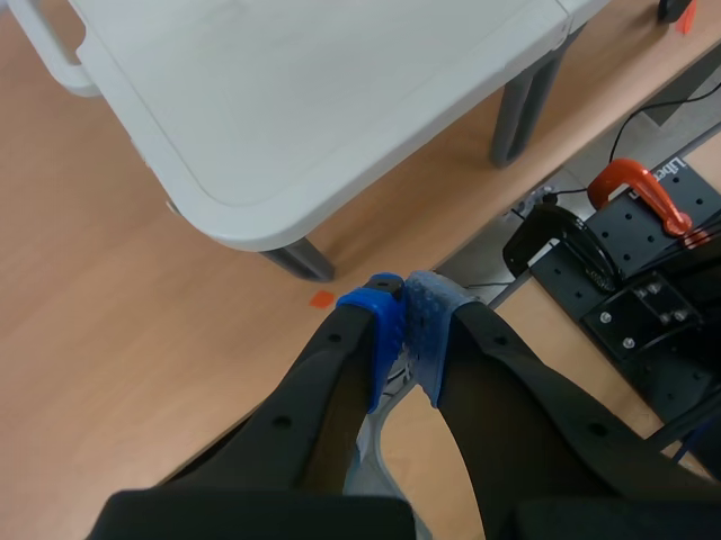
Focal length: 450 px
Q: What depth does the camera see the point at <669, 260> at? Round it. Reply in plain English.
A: Measured from the camera, the point at <669, 260> is 36 cm away.
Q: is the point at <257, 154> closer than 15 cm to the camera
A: no
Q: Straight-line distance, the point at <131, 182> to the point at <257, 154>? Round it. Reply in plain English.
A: In the real scene, the point at <131, 182> and the point at <257, 154> are separated by 37 cm, point to point.
